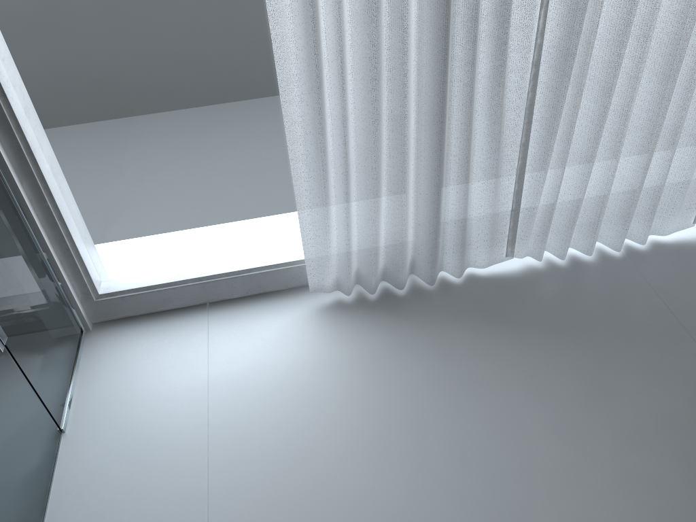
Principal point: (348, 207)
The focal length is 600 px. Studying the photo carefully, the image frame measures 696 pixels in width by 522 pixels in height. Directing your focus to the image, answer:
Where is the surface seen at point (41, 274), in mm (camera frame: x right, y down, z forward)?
(-780, 172, 1527)

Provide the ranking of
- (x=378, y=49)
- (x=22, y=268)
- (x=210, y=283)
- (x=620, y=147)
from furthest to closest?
(x=210, y=283) → (x=620, y=147) → (x=22, y=268) → (x=378, y=49)

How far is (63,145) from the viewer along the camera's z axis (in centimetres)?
148

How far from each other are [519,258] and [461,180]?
439mm

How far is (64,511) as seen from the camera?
53.1 inches

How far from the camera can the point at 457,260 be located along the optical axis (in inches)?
70.0

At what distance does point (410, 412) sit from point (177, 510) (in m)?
0.58

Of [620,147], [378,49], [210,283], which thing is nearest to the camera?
[378,49]

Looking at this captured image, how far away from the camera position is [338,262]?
173cm

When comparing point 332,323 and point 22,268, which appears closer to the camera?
point 22,268

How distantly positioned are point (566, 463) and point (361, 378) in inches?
20.6

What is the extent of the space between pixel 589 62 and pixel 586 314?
70 cm

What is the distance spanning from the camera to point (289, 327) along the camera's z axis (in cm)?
173

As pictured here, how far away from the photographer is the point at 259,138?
1566mm

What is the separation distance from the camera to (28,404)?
1.35 m

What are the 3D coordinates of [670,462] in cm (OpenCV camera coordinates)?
(72, 57, 135)

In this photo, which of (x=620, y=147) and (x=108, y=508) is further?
(x=620, y=147)

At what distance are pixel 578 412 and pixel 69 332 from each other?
1348mm

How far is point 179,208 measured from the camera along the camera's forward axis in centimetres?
165

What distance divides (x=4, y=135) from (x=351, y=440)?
108cm

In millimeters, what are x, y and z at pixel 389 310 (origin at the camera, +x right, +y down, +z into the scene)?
(120, 302, 1751)

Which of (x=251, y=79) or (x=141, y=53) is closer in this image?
(x=141, y=53)

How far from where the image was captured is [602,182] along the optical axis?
1.70m
